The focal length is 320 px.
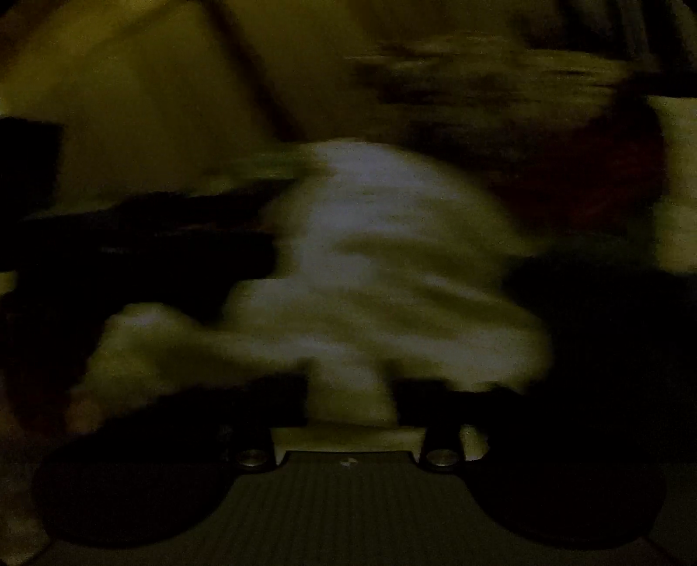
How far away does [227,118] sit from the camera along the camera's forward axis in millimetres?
1244

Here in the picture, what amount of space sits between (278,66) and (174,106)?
1.724 ft

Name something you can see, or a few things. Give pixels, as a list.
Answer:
- pale cloth (384, 270)

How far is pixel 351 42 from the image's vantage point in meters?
1.363

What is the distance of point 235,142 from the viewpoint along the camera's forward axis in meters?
1.295

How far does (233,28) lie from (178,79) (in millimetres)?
367

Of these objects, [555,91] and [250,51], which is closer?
[555,91]

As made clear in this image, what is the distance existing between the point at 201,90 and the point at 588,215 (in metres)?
1.525

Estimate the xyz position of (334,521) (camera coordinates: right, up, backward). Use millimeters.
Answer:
(-3, -37, -44)

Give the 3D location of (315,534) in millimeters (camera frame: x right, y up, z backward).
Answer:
(-6, -38, -40)

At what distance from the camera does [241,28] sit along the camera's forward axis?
3.578 ft

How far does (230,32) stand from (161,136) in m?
0.603

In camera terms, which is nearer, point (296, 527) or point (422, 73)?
point (296, 527)

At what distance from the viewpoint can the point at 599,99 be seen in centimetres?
34.7

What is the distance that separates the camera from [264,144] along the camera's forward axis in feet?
4.411

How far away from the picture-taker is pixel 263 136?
4.373 feet

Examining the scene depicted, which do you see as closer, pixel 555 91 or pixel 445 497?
pixel 445 497

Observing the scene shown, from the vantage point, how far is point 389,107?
16.02 inches
